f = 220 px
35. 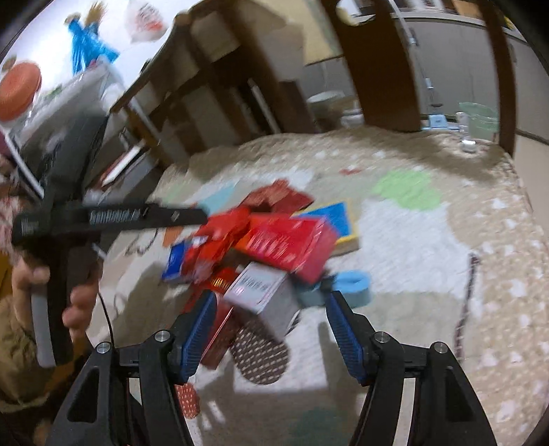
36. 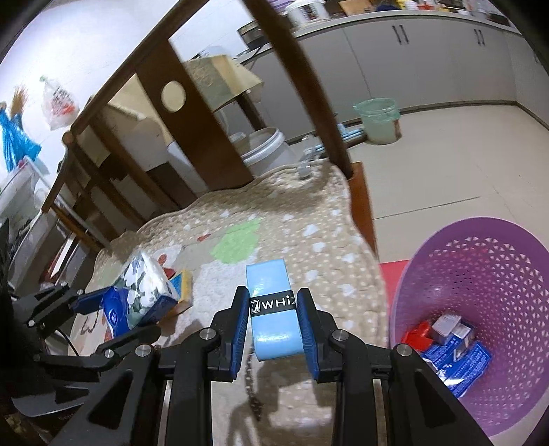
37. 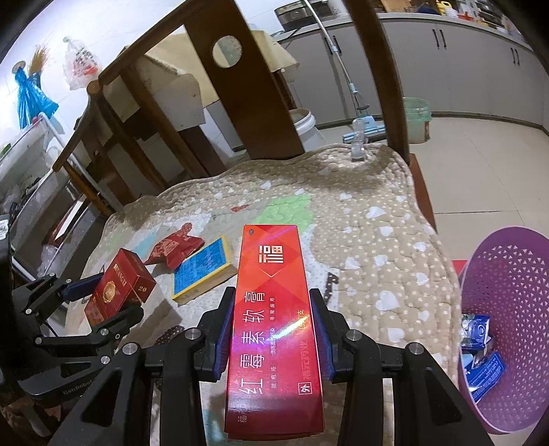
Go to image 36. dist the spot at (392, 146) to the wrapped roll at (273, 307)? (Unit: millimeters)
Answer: Approximately 1197 millimeters
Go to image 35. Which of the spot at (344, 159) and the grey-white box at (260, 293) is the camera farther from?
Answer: The spot at (344, 159)
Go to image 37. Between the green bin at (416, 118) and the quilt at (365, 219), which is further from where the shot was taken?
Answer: The green bin
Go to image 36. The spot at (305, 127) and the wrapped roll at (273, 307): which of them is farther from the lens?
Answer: The spot at (305, 127)
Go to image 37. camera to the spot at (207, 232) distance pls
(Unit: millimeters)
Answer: Approximately 313 millimeters
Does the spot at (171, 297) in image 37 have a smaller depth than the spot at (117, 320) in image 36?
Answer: No
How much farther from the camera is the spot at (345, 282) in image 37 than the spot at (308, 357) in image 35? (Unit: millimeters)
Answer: 38 millimeters
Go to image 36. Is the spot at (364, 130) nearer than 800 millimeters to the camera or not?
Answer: No
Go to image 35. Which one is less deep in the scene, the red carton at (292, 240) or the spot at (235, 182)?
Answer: The red carton at (292, 240)
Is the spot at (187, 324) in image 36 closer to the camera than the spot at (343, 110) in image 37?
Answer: Yes
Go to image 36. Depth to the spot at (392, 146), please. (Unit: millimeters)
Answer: Approximately 999 millimeters
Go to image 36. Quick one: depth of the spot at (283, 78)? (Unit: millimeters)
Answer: Approximately 1186 millimeters
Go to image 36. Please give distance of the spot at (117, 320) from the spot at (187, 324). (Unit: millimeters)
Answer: Approximately 113 millimeters
